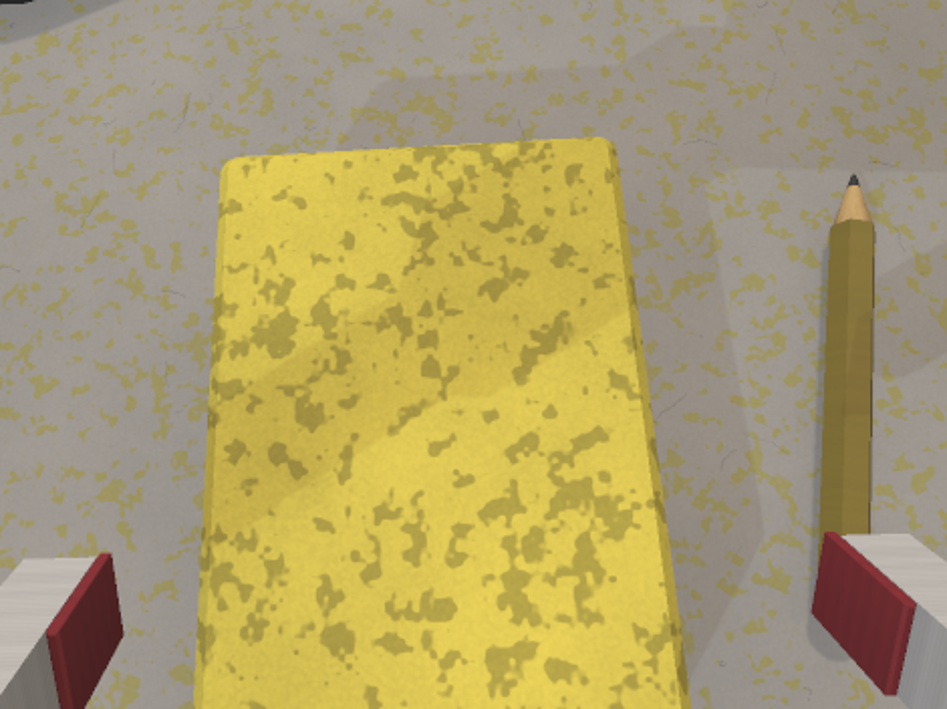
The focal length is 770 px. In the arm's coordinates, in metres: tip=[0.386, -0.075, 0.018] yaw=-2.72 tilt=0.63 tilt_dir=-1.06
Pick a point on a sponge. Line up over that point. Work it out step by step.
Sponge: at (434, 502)
Where the gripper would land if lowered straight down: (471, 587)
Error right in the image ≈ -0.005 m
Error up in the image ≈ 0.012 m
Image right, in the arm's axes = (cos(yaw), sin(yaw)) = (cos(-2.72), sin(-2.72)) = (-0.912, -0.409)
Image up, in the arm's axes = (-sin(yaw), cos(yaw)) = (0.409, -0.912)
Move = error right * image right + error up * image up = -0.005 * (-0.912, -0.409) + 0.012 * (0.409, -0.912) = (0.009, -0.009) m
Goal = tip + move = (0.386, -0.075) + (0.009, -0.009) = (0.395, -0.084) m
Distance to move = sqrt(0.009^2 + (-0.009)^2) = 0.013 m
Lined up already (within 0.02 m)? 0.013 < 0.02, so yes
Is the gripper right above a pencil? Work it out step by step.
Pencil: at (849, 371)
Where the gripper would land if lowered straight down: (471, 587)
Error right in the image ≈ 0.074 m
Error up in the image ≈ 0.039 m
Image right, in the arm's axes = (cos(yaw), sin(yaw)) = (cos(-2.72), sin(-2.72)) = (-0.912, -0.409)
Image up, in the arm's axes = (-sin(yaw), cos(yaw)) = (0.409, -0.912)
Move = error right * image right + error up * image up = 0.074 * (-0.912, -0.409) + 0.039 * (0.409, -0.912) = (-0.052, -0.066) m
Goal = tip + move = (0.386, -0.075) + (-0.052, -0.066) = (0.334, -0.141) m
Distance to move = sqrt((-0.052)^2 + (-0.066)^2) = 0.084 m
Lined up (within 0.02 m)? 0.084 >= 0.02, so no
